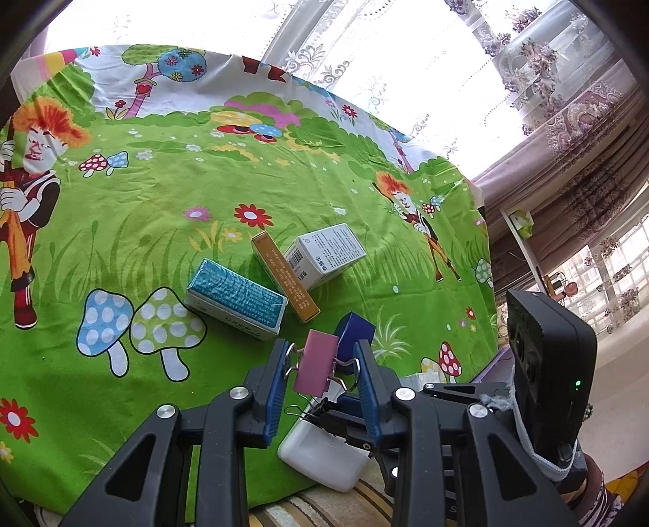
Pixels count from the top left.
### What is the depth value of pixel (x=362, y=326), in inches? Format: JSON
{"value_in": 8.5}

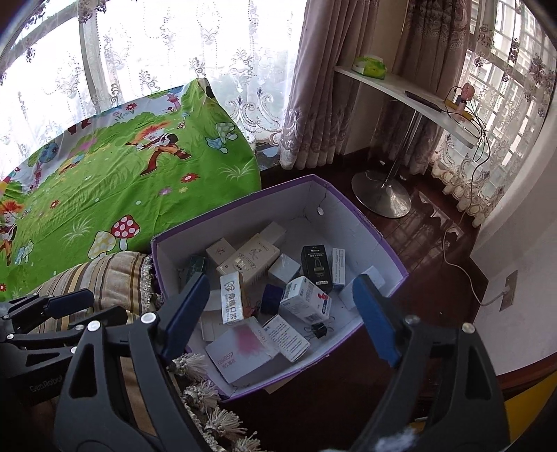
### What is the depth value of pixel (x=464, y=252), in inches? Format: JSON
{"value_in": 41.2}

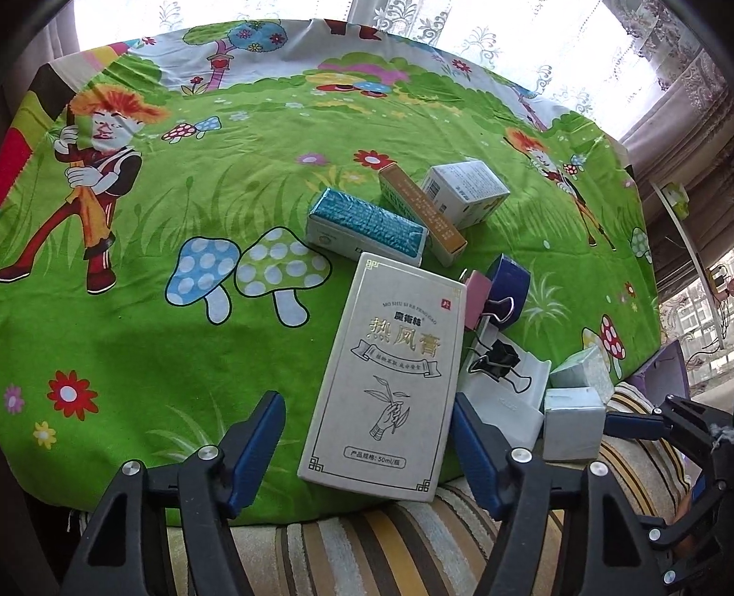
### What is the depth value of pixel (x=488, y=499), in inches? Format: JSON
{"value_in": 2.4}

